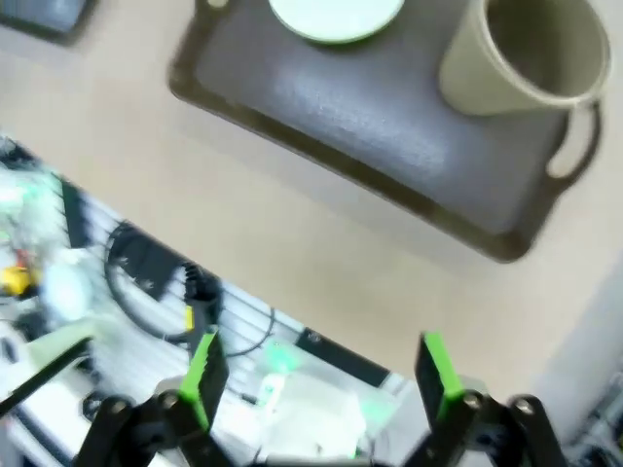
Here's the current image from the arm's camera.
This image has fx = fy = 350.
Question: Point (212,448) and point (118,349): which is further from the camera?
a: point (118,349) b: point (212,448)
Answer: a

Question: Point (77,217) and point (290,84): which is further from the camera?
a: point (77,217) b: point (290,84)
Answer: a

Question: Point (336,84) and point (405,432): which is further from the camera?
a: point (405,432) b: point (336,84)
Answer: a

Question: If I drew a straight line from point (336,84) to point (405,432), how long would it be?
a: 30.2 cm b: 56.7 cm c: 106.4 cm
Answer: b

